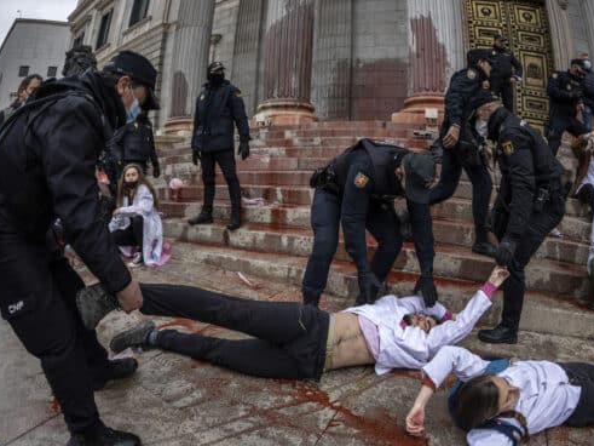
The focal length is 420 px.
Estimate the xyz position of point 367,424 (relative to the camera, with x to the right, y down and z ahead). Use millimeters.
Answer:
(385, 1096, 2249)

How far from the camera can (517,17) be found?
11.0 m

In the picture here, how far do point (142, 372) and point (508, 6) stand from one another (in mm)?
12678

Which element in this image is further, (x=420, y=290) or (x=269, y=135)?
(x=269, y=135)

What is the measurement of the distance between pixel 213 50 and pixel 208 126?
1114 centimetres

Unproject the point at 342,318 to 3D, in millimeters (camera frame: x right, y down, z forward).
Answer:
(310, 631, 2758)

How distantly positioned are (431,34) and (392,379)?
7.19 meters

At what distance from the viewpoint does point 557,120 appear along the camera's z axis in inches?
219

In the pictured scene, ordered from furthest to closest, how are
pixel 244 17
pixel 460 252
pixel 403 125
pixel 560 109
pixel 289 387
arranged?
pixel 244 17, pixel 403 125, pixel 560 109, pixel 460 252, pixel 289 387

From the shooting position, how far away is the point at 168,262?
526 centimetres

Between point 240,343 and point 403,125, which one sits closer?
point 240,343

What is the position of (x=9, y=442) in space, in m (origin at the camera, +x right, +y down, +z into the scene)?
(-1.39, 1.07, 2.14)

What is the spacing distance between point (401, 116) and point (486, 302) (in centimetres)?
573

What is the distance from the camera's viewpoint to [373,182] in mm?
3074

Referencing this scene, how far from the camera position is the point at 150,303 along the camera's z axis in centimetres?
245

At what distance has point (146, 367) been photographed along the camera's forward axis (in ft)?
9.28

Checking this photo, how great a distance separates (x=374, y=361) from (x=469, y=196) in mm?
3439

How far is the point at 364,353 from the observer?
9.00 ft

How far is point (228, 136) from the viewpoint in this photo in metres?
5.33

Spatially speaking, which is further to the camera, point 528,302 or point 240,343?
point 528,302

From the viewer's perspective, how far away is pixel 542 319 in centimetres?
336

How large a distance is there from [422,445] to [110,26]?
25.5 meters

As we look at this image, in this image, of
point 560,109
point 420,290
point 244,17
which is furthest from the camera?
point 244,17
